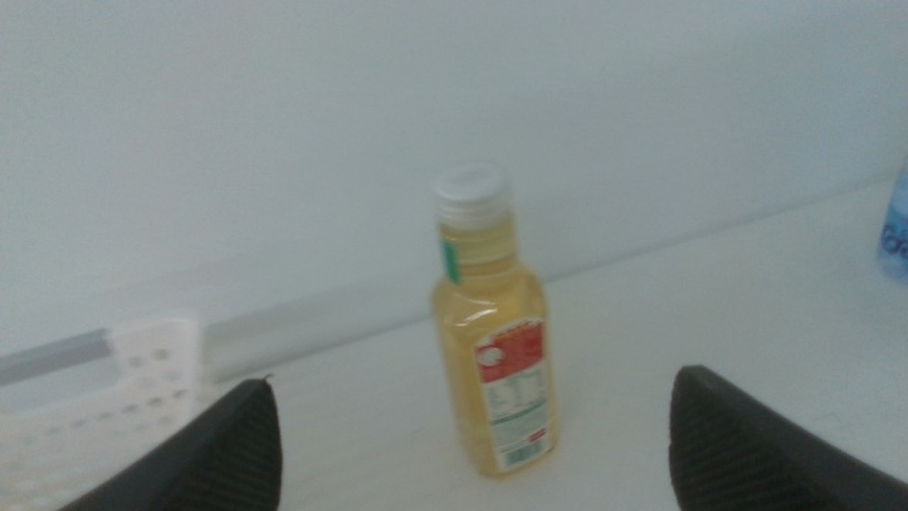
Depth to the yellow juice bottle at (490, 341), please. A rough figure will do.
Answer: Its depth is about 335 millimeters.
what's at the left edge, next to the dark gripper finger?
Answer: a white plastic basket or bin with holes
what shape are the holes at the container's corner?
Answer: small and round
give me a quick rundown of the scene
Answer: A bottle with a white cap and a label stands upright on a white surface in front of a plain pale wall. Part of a white, perforated plastic container is at the left, and a blue object is cut off at the right edge. Two dark gripper fingers show at the bottom, and the image is a bit blurry.
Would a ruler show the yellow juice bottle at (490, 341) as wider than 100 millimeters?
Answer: no
